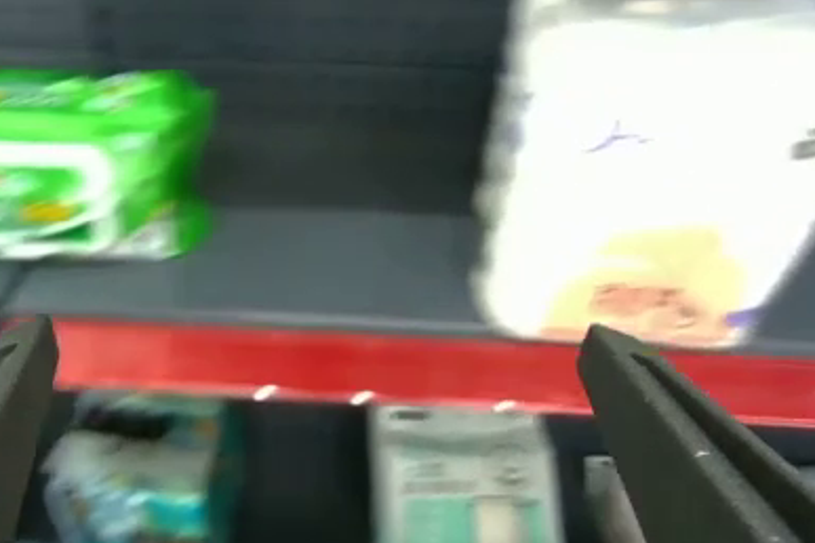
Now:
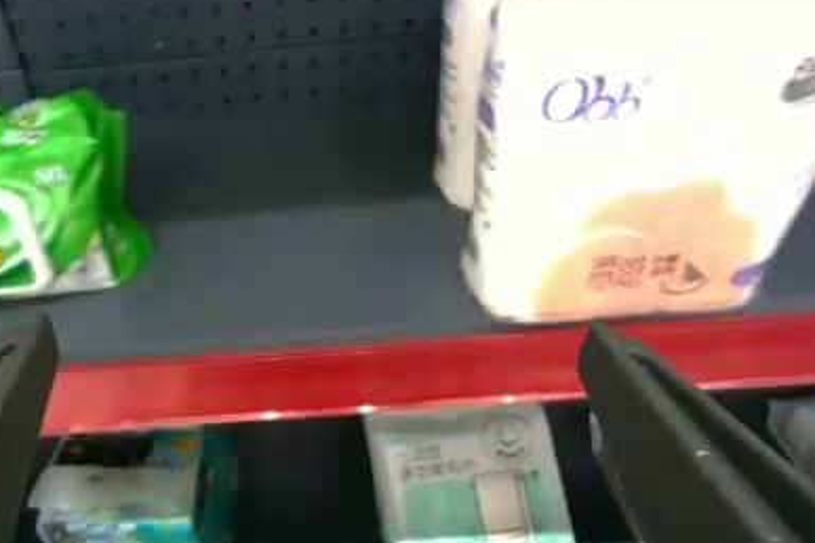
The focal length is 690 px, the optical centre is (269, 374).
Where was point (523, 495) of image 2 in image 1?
[518, 522]
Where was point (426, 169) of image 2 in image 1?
[465, 191]
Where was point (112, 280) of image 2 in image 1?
[168, 252]
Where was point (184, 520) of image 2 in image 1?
[193, 499]
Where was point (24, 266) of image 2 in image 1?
[87, 226]
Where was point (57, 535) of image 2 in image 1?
[70, 498]
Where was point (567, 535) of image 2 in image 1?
out of view
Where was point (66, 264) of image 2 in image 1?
[129, 230]
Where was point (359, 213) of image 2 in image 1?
[403, 222]
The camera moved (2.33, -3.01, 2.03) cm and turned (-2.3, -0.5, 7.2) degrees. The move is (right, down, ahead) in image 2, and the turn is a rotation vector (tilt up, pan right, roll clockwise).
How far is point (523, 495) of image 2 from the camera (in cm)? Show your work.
Same point in image 1: (518, 522)
Lens distortion: small
With the camera's turn undone = (518, 522) rotated by (2.3, 0.5, -7.2) degrees = (538, 461)
Disparity in y = 461 - 495 = -34 px
Pixels from centre = 461 - 374 = 87 px
Depth = (focal length * move down - pixels from centre * move ahead) / disparity = (690 * (-3.01) - 87 * 2.03) / (-34) = (-2076.9 - 176.61) / (-34) = -2253.51 / (-34) = 66.3 cm
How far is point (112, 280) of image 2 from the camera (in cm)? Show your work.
Same point in image 1: (168, 252)
Lens distortion: small
With the camera's turn undone = (168, 252) rotated by (2.3, 0.5, -7.2) degrees = (157, 237)
Disparity in x = 157 - 112 = 45 px
Pixels from centre = 157 - 269 = -112 px
Depth = (focal length * move right - pixels from centre * move ahead) / disparity = (690 * 2.33 - (-112) * 2.03) / 45 = (1607.7 - (-227.36)) / 45 = 1835.06 / 45 = 40.8 cm
